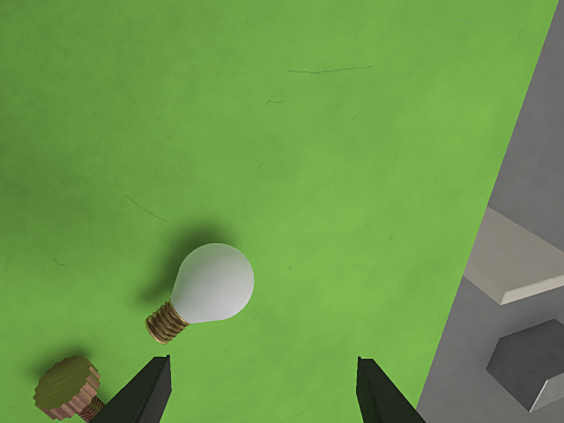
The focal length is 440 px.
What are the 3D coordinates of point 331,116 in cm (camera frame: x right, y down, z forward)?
(2.1, -4.0, 18.5)

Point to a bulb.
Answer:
(204,291)

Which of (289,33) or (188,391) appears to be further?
(188,391)

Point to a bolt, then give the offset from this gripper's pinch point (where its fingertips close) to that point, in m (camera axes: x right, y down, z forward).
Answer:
(70, 389), offset (-0.078, 0.019, 0.035)

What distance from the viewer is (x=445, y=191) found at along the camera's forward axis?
23.9cm

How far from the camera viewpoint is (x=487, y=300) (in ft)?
7.31

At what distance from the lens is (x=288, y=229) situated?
20.5 centimetres

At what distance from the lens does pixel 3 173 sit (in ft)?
0.47

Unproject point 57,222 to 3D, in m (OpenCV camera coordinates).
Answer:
(-0.081, 0.004, 0.158)

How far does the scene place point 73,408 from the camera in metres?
0.17

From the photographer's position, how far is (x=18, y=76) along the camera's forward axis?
0.13 meters

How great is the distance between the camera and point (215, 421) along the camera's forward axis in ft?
0.83

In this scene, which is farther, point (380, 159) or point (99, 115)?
point (380, 159)

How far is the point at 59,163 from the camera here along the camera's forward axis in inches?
5.86

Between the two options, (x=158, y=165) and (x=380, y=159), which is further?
(x=380, y=159)

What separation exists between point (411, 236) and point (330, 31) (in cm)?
12.6

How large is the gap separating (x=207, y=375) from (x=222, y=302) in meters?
0.08

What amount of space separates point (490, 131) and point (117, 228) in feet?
0.62

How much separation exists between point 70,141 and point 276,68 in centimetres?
7.7
